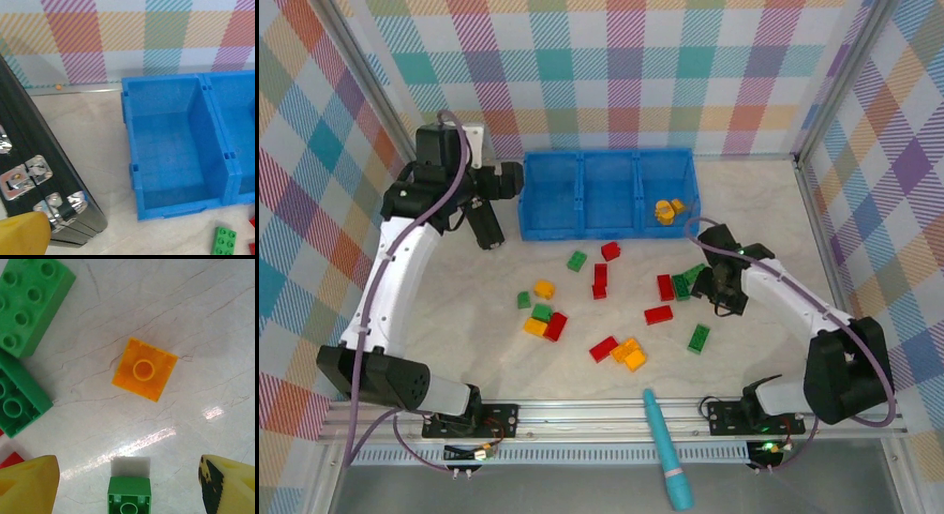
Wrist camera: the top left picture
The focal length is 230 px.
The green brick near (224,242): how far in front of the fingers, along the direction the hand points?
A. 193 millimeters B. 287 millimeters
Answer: A
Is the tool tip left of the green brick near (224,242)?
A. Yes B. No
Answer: A
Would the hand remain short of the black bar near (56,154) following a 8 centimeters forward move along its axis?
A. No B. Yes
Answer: B
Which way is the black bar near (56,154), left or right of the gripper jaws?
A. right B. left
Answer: B
